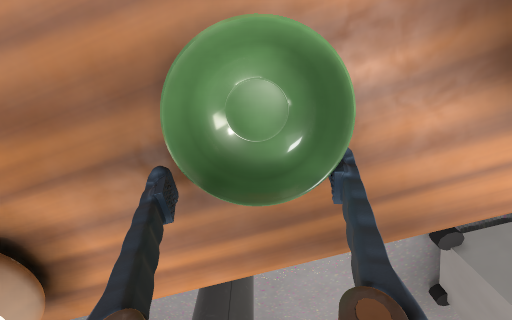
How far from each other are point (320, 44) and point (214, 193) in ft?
0.342

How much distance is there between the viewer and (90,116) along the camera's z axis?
16.8cm

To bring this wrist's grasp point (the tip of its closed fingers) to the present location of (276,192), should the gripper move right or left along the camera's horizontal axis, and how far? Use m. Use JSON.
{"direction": "right", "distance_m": 0.019}

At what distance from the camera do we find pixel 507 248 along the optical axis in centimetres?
111.2

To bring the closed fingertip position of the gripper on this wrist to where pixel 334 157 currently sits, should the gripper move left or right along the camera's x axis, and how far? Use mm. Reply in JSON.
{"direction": "right", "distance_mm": 54}

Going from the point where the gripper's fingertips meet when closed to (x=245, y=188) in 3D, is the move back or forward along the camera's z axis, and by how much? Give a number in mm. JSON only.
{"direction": "back", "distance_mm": 23}

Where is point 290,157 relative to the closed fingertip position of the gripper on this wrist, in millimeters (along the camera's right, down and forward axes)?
(31, -11, -12)

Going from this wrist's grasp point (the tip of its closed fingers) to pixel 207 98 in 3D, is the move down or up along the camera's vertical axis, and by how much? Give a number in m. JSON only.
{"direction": "up", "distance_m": 0.052}

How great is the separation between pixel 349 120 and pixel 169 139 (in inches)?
4.09

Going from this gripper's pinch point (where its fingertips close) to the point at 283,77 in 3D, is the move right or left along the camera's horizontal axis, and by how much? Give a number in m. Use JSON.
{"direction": "right", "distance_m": 0.024}

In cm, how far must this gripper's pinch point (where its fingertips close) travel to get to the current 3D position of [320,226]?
10.1

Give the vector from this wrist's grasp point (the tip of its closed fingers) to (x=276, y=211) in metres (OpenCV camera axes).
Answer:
(0.025, 0.041, 0.033)

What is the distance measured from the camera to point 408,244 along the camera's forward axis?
4.450 ft

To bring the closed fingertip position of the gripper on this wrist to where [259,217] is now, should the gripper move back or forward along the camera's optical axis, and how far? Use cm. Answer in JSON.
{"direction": "forward", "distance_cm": 3.6}

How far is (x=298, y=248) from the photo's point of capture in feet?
0.760

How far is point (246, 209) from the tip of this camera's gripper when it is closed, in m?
0.051

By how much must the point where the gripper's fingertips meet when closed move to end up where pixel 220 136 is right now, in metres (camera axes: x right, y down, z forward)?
(-0.023, -0.027, -0.013)

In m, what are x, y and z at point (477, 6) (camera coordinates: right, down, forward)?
(0.146, -0.101, 0.140)

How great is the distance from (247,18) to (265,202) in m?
0.105

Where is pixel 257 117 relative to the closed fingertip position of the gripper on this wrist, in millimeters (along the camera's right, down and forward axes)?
(6, -42, -14)
